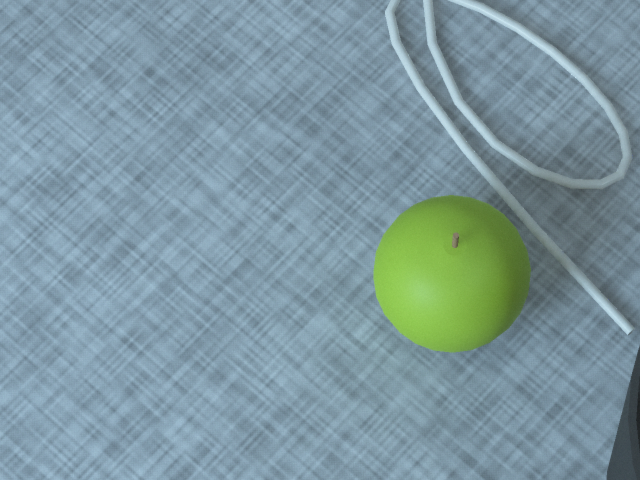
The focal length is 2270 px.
Q1. please estimate depth for point [268, 150]
(Unit: inches) Number only.
A1. 39.6

Q2. Tell me if point [483, 252] is nearer to the camera than 80 inches.
A2. Yep.

Q3. How far into the scene is point [541, 181], counting from the camera? (Unit: inches) Number only.
A3. 39.3

Q4. How far does the camera sit from point [406, 136]? (Unit: inches) Number only.
A4. 39.7

